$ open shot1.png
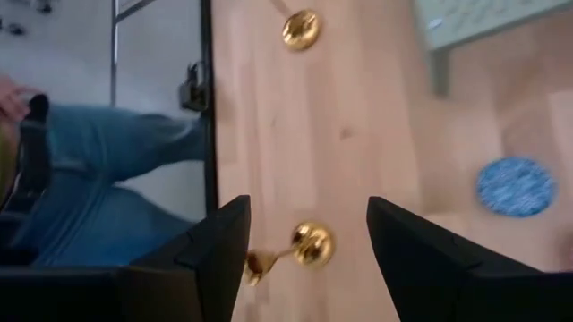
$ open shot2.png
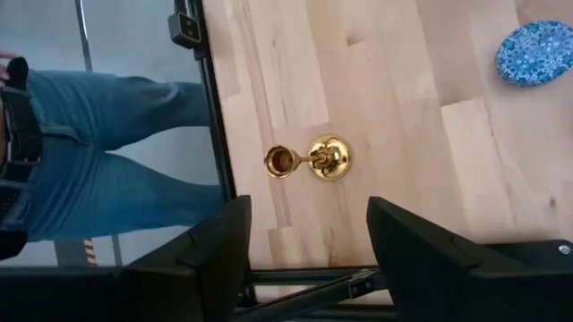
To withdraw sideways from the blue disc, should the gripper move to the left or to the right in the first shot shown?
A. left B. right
A
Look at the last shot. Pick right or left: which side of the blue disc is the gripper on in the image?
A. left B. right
A
